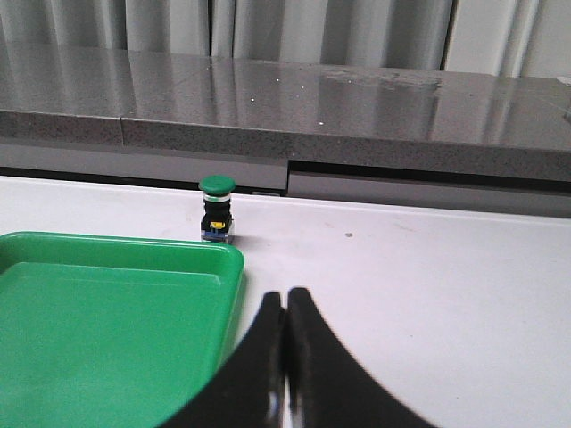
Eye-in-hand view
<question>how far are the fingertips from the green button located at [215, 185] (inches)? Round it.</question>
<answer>approx 14 in</answer>
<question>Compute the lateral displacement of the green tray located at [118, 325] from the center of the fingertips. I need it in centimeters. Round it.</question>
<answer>Around 14 cm left.</answer>
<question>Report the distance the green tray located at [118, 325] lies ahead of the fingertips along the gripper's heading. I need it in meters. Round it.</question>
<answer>Roughly 0.22 m.</answer>
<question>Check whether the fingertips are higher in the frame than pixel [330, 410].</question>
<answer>Yes.</answer>
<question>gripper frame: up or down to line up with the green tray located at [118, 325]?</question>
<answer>In the tool frame, the vertical direction toward the green tray located at [118, 325] is down.</answer>
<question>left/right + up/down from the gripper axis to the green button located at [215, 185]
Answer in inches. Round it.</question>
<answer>The gripper should go 3 in left and 3 in down.</answer>
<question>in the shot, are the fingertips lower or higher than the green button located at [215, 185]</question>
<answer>In the shot, the fingertips appear lower than the green button located at [215, 185].</answer>
